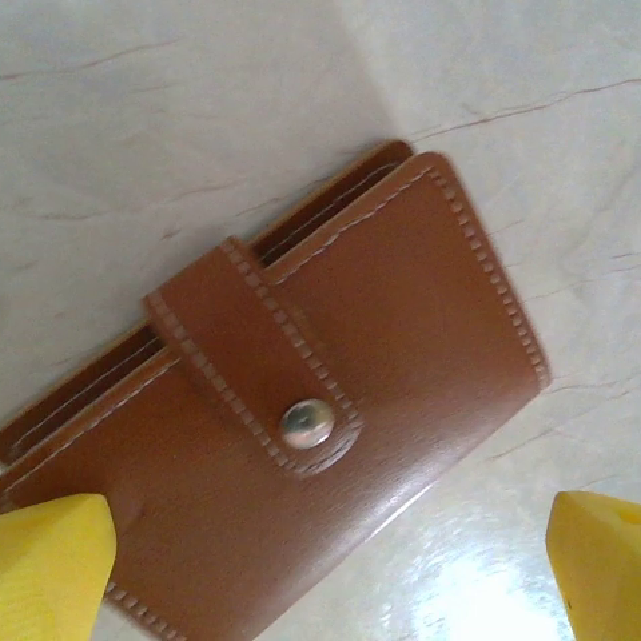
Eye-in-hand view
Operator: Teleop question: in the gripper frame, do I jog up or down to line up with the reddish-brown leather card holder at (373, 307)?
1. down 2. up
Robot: 2. up
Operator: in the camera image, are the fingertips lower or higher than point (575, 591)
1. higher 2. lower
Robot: 1. higher
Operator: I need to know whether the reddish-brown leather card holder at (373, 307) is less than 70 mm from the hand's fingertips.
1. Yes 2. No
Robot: 1. Yes
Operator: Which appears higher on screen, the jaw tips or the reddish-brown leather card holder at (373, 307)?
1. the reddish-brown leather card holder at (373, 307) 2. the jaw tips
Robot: 1. the reddish-brown leather card holder at (373, 307)
